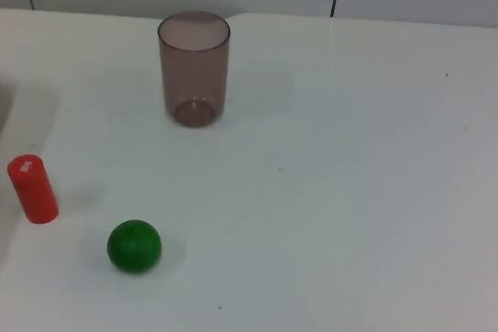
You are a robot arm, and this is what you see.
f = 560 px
In image terms, which way, right or left, should the gripper shift to go from the green ball near (133, 247) over to the upright red cylinder near (33, 188)?
left

Of the two upright gridlines in a rule-of-thirds overlay, which one, left or right, is more distant from the upright red cylinder near (33, 188)?
right

If the ratio of the length of the translucent purple-grey cup near (193, 69) to the length of the upright red cylinder near (33, 188) were reported as greater than 1, would that be an error?
no

If the screen darkens row by row starting at the top, which of the upright red cylinder near (33, 188) or the green ball near (133, 247) goes dark first?
the upright red cylinder

